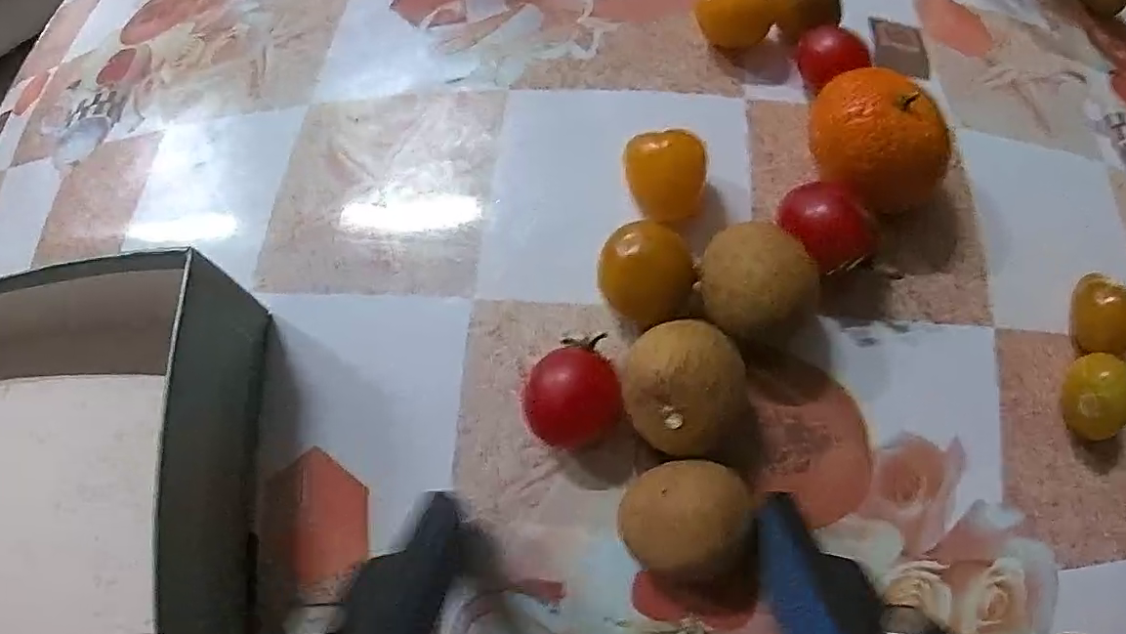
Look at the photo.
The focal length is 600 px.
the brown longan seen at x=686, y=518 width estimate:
1.0 inches
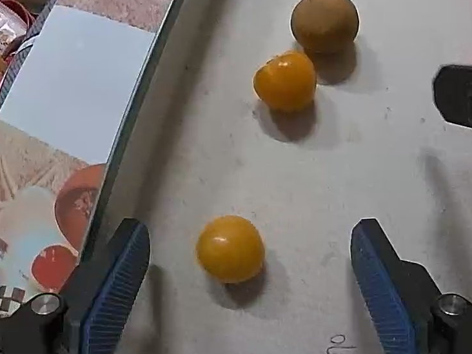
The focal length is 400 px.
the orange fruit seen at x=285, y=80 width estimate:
0.9 inches
